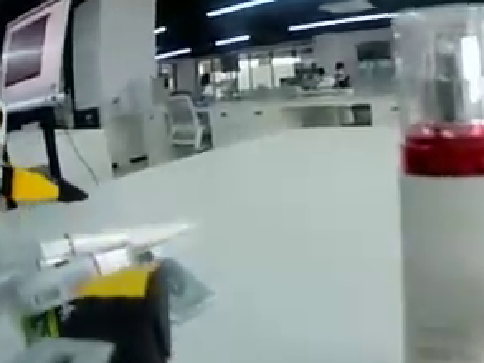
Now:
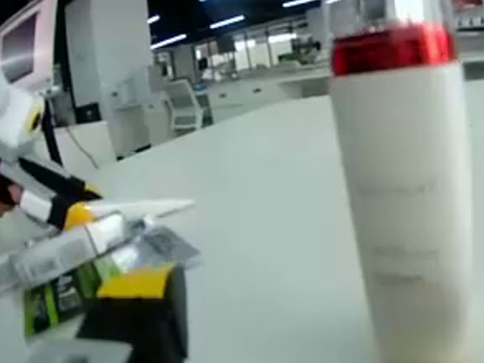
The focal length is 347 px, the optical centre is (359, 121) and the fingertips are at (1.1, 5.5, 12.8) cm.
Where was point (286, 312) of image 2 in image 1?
[304, 360]
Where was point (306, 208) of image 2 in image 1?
[318, 251]
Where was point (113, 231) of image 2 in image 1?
[120, 263]
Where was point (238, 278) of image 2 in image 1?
[252, 320]
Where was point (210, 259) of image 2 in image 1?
[222, 298]
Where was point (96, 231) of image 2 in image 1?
[104, 262]
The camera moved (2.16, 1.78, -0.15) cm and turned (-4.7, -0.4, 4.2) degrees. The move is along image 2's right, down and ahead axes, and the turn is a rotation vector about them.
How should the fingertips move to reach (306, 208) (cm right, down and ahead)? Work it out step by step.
Same point in image 1: (318, 251)
Lens distortion: small
With the camera's turn undone = (318, 251) rotated by (4.7, 0.4, -4.2) degrees = (330, 222)
Disparity in x = 330 - 306 = 24 px
Pixels from centre = 330 - 359 = -29 px
Depth = (focal length × move right - pixels from centre × move ahead) / disparity = (347 × 2.16 - (-29) × (-0.15)) / 24 = (749.52 - 4.35) / 24 = 745.17 / 24 = 31.0 cm
Right of the camera ≈ -4.9 cm
Down from the camera ≈ 8.1 cm
Offset = (right, down, depth) - fingertips = (-4.9, 8.1, 31.0) - (1.1, 5.5, 12.8) = (-6.0, 2.6, 18.2) cm
Between the fingers? no
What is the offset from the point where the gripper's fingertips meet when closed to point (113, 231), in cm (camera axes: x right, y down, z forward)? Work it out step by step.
Same point in image 1: (120, 263)
Lens distortion: too large to triangulate
Depth by eye ≈ 21.3 cm
Right of the camera ≈ -19.5 cm
Down from the camera ≈ 8.7 cm
Offset = (right, down, depth) - fingertips = (-19.5, 8.7, 21.3) - (1.1, 5.5, 12.8) = (-20.6, 3.2, 8.5) cm
Between the fingers? no
